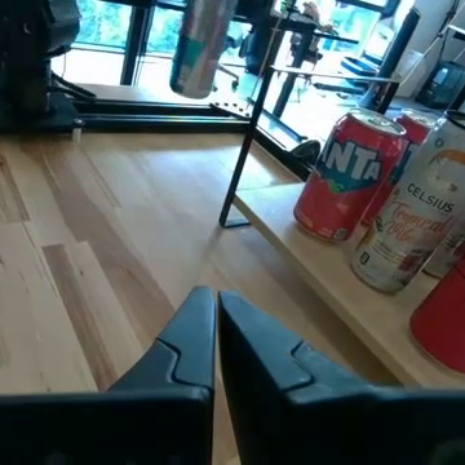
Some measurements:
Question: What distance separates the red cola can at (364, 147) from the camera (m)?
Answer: 0.36 m.

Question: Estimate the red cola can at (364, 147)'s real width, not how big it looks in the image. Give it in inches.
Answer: 2 in.

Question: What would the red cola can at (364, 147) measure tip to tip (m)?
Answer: 0.13 m.

